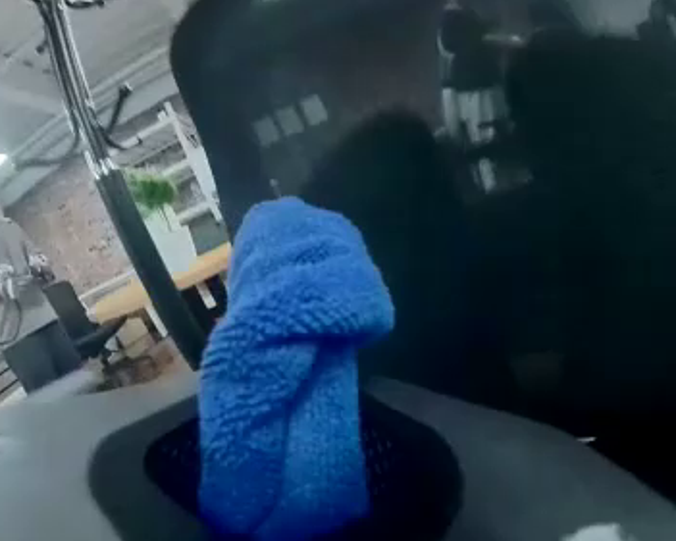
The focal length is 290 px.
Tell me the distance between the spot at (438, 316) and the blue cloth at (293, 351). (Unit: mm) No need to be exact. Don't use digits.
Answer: one hundred twenty-eight millimetres
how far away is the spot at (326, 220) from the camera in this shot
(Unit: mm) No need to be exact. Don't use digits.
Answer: ninety-five millimetres
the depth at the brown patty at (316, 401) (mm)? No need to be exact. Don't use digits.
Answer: not in this picture
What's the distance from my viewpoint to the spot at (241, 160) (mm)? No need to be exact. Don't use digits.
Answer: two hundred nineteen millimetres
